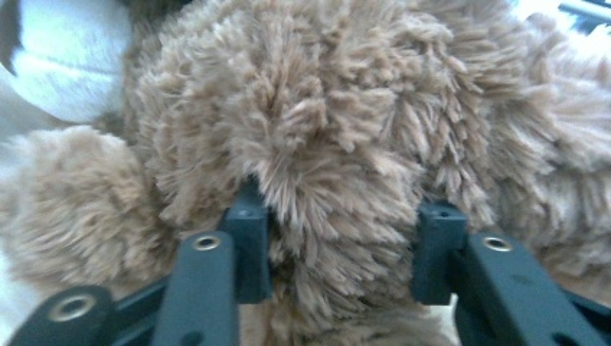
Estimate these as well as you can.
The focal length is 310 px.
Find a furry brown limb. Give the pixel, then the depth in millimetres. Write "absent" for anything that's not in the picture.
x=339, y=144, 73 millimetres
